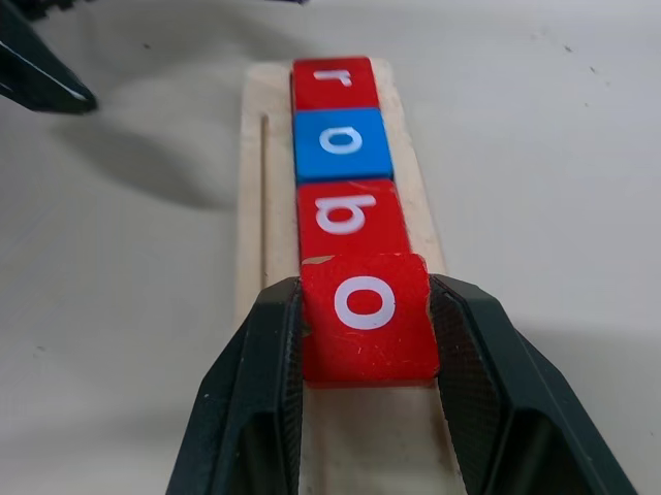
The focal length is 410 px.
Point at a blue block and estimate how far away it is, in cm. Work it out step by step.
Location: (341, 144)
Edges: (294, 147), (386, 142)
Size in the image = sqrt((386 - 294)^2 + (147 - 142)^2) = 92 px
Physical size ≈ 2.9 cm
Depth = focal length * physical size / size in the image = 410 * 2.9 / 92 = 12.9 cm
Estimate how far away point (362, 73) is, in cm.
14.9
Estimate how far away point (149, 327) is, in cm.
11.1
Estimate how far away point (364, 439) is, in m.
0.095
